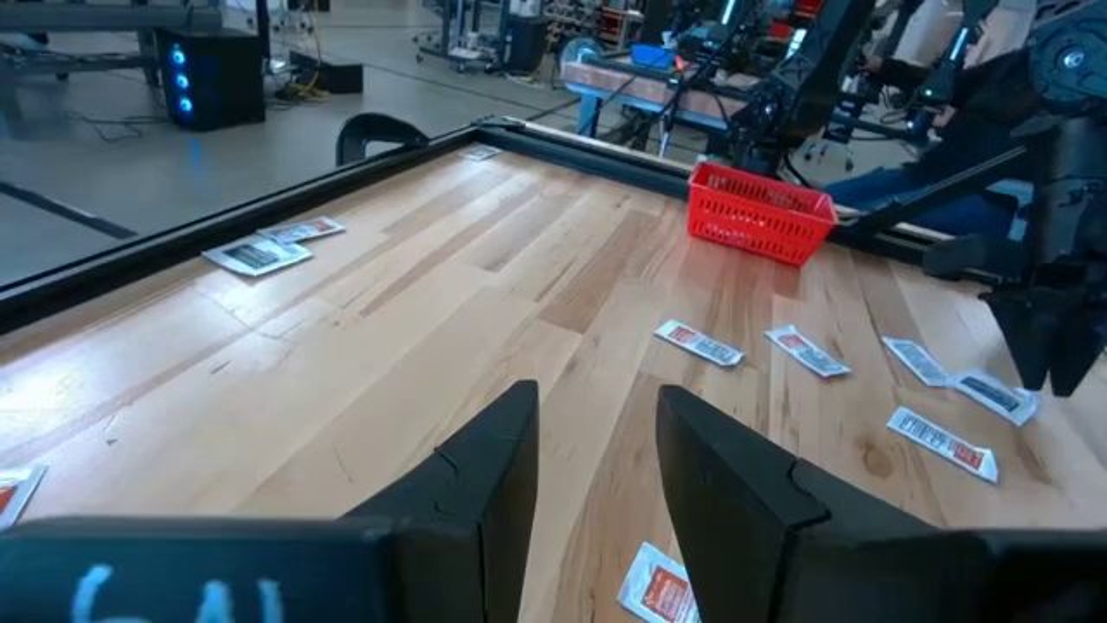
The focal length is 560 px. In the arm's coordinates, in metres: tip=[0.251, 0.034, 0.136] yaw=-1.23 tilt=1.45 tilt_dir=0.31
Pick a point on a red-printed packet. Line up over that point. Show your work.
Red-printed packet: pixel (654, 594)
Where the gripper would land: below the picture
Offset right in the picture ≈ 0.059 m
Offset up in the picture ≈ 0.069 m
Picture right, in the arm's axes = (cos(yaw), sin(yaw)) = (cos(-1.23), sin(-1.23)) = (0.334, -0.942)
Picture up, in the arm's axes = (-sin(yaw), cos(yaw)) = (0.942, 0.334)
Move = offset right * picture right + offset up * picture up = 0.059 * (0.334, -0.942) + 0.069 * (0.942, 0.334) = (0.085, -0.033) m
New position = tip + move = (0.251, 0.034) + (0.085, -0.033) = (0.336, 0.001) m
Distance to move = sqrt(0.085^2 + (-0.033)^2) = 0.091 m
Already lined up (within 0.02 m)? 0.091 >= 0.02, so no
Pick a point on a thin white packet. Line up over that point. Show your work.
Thin white packet: pixel (974, 459)
Where the gripper would land: below the picture
Offset right in the picture ≈ 0.288 m
Offset up in the picture ≈ 0.187 m
Picture right, in the arm's axes = (cos(yaw), sin(yaw)) = (cos(-1.23), sin(-1.23)) = (0.334, -0.942)
Picture up, in the arm's axes = (-sin(yaw), cos(yaw)) = (0.942, 0.334)
Move = offset right * picture right + offset up * picture up = 0.288 * (0.334, -0.942) + 0.187 * (0.942, 0.334) = (0.272, -0.209) m
New position = tip + move = (0.251, 0.034) + (0.272, -0.209) = (0.523, -0.175) m
Distance to move = sqrt(0.272^2 + (-0.209)^2) = 0.343 m
Already lined up (within 0.02 m)? 0.343 >= 0.02, so no
